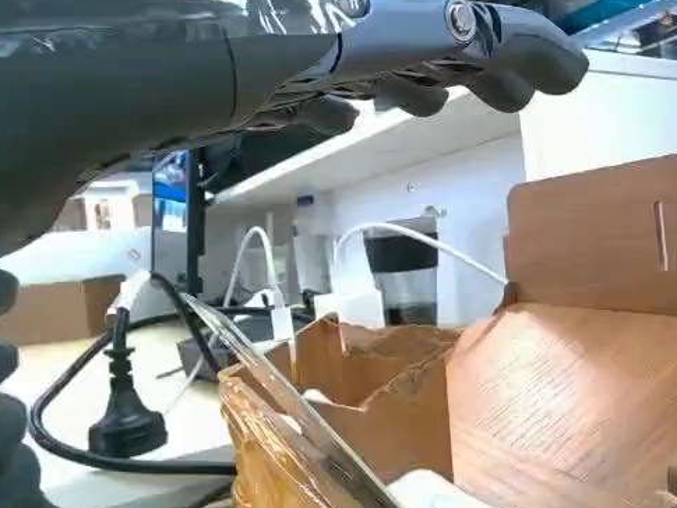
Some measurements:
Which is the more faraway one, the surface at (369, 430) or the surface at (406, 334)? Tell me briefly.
The surface at (406, 334) is deeper.

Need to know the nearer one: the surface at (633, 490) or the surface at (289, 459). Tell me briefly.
Pretty sure it's the surface at (633, 490).

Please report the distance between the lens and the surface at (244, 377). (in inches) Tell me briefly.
Around 10.2 inches.

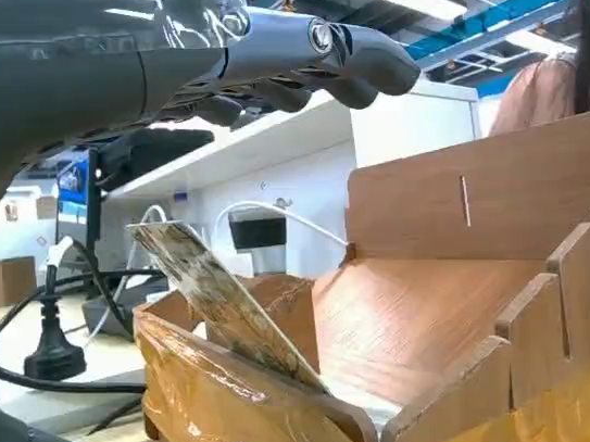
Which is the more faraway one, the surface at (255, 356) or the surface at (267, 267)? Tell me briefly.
The surface at (267, 267) is deeper.

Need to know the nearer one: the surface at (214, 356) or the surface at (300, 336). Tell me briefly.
Pretty sure it's the surface at (214, 356).

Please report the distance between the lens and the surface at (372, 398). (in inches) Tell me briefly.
Around 6.6 inches.

